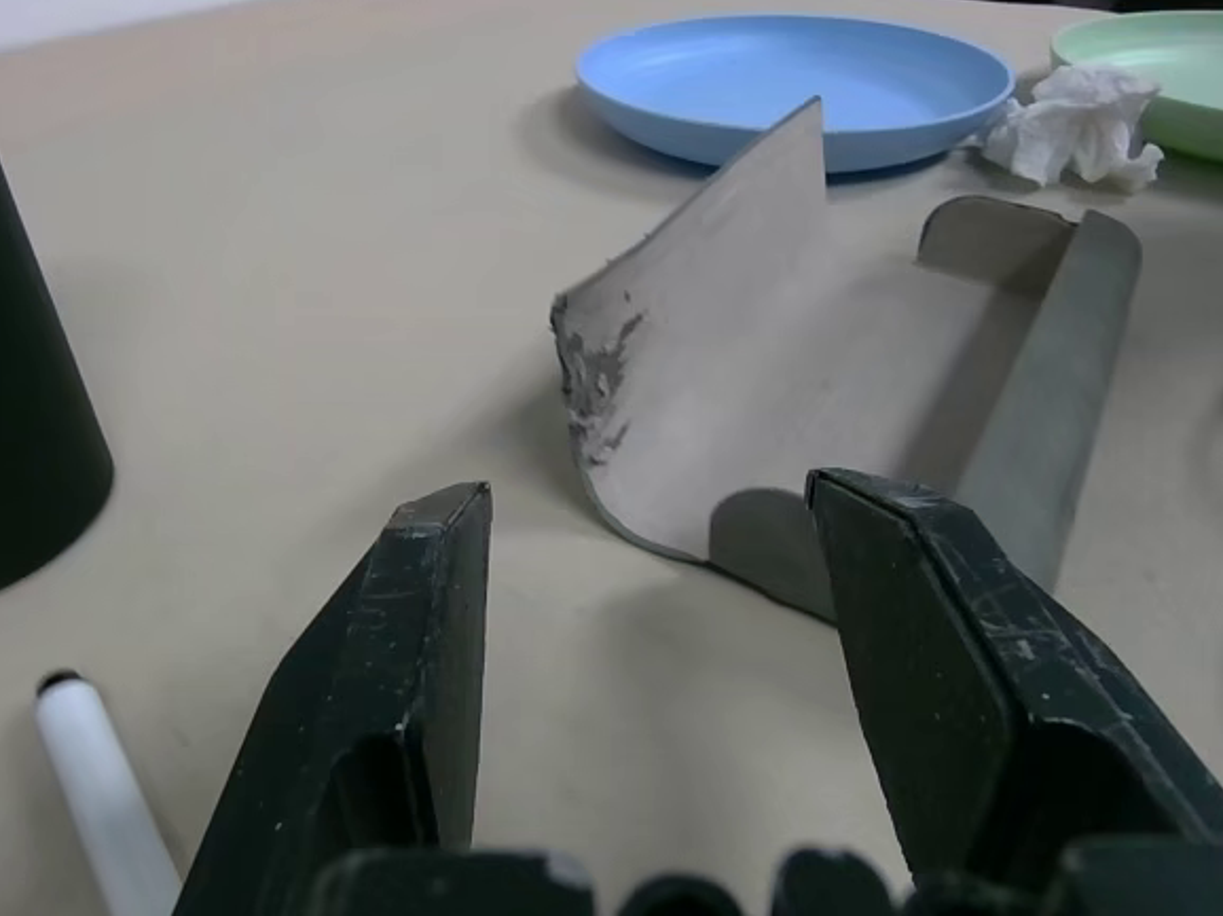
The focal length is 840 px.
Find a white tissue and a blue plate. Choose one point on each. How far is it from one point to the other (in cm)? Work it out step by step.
White tissue: pixel (1082, 117), depth ≈ 30.1 cm
Blue plate: pixel (659, 85), depth ≈ 39.3 cm
Offset in the image plane ≈ 15.2 cm
Depth offset = 39.3 - 30.1 = 9.2 cm
Distance = sqrt(offset in the image plane^2 + depth offset^2) = sqrt(15.2^2 + 9.2^2) = 17.8 cm
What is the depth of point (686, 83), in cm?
39.8
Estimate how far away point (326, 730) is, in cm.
6.2
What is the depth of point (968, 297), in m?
0.243
